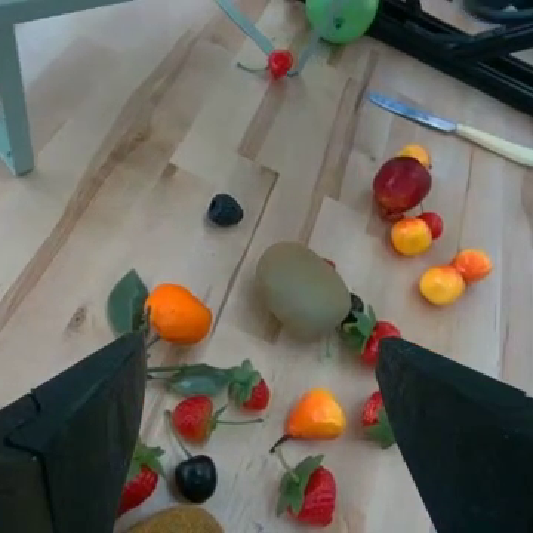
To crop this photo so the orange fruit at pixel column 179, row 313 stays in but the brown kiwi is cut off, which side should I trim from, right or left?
right
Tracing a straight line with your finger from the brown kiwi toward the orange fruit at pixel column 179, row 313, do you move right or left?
left
